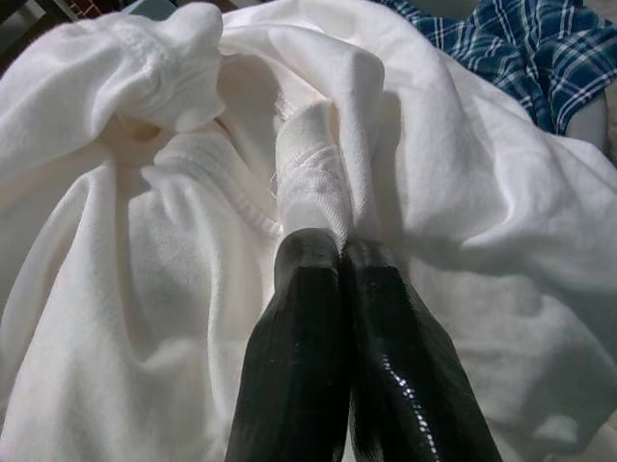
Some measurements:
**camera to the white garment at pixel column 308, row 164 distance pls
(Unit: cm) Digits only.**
11.1

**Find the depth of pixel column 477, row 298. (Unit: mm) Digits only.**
113

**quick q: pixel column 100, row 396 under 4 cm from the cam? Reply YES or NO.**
NO

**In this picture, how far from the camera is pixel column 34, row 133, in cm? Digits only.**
12.9

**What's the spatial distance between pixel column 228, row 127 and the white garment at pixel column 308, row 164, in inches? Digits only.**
2.3

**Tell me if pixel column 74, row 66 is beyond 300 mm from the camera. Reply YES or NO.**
NO

